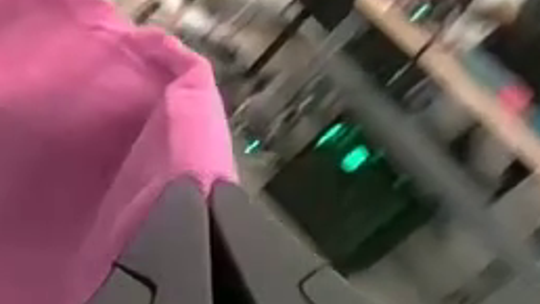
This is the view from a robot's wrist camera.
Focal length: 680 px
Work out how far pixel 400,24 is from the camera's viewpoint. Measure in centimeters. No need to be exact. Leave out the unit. 252
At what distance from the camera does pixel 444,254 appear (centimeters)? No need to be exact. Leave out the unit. 302
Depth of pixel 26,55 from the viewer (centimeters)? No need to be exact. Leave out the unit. 17
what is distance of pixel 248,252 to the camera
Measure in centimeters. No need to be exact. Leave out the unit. 8
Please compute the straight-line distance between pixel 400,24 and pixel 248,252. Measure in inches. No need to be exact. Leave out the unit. 99
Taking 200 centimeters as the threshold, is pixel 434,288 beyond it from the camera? yes
